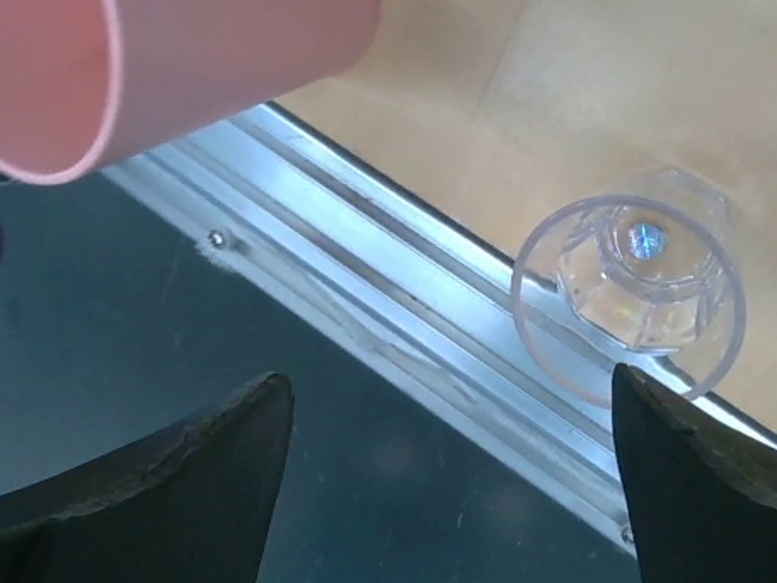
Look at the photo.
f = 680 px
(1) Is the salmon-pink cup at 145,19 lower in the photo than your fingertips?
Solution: No.
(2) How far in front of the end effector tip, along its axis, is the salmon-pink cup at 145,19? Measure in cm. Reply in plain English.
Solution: The forward offset of the salmon-pink cup at 145,19 from the gripper's fingertips along the approach axis is 5.7 cm.
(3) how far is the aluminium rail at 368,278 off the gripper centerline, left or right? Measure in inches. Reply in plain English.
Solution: The left/right displacement of the aluminium rail at 368,278 relative to the tool tip is 1.6 in to the left.
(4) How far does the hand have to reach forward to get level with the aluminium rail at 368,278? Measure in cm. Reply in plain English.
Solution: For the fingertips to be even with the aluminium rail at 368,278, the arm must advance 11.8 cm.
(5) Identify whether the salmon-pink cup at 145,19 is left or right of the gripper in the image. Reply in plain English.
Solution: The salmon-pink cup at 145,19 is positioned to the gripper's left.
